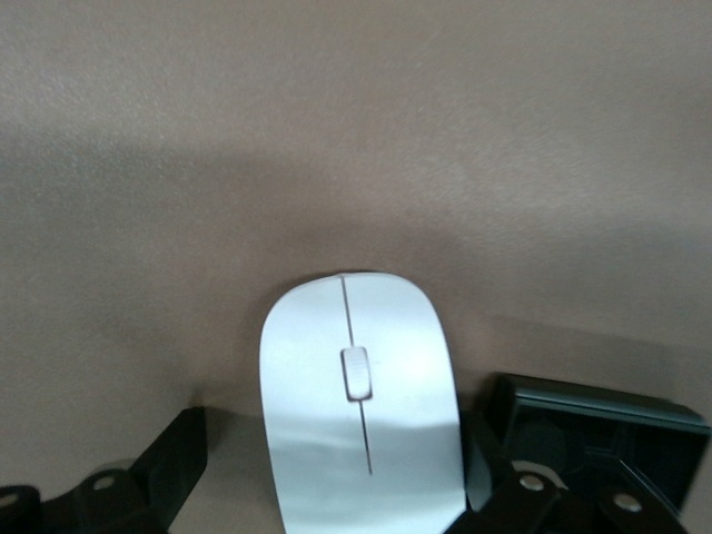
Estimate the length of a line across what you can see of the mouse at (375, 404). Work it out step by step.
Physical size ~ 5.6 cm
Opposite edges: (263, 415), (455, 397)
Apparent size = sqrt((455 - 263)**2 + (415 - 397)**2) = 193 px
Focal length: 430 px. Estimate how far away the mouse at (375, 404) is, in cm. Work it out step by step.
Distance from the camera = focal length * physical size / apparent size = 430 * 5.6 / 193 = 12.5 cm
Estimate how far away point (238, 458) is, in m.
0.146
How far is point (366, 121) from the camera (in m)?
0.129
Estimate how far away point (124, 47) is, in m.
0.120
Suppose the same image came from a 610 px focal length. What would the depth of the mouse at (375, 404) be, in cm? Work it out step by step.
Distance from the camera = focal length * physical size / apparent size = 610 * 5.6 / 193 = 17.7 cm
